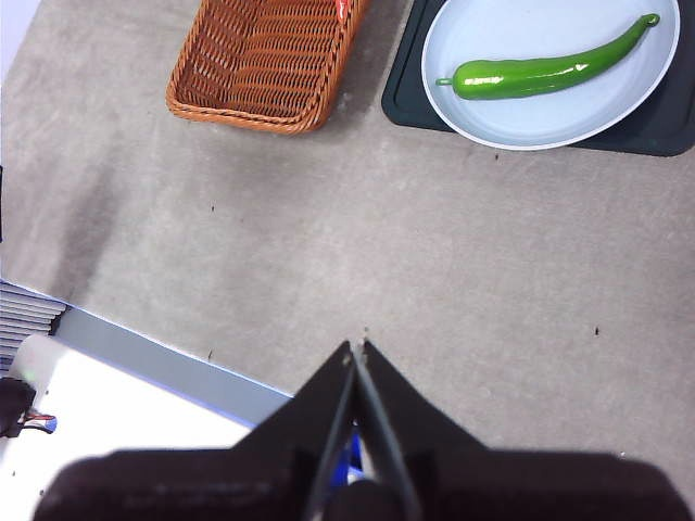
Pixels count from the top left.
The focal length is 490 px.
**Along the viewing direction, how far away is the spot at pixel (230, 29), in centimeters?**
Roughly 54.0 cm.

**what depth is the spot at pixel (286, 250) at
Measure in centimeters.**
Roughly 48.0 cm.

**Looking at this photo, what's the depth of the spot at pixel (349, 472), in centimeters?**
Roughly 12.0 cm.

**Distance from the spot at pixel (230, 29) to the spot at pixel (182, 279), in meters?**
Roughly 0.278 m.

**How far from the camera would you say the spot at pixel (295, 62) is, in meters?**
Roughly 0.523 m.

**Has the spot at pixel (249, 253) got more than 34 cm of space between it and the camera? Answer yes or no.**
Yes.

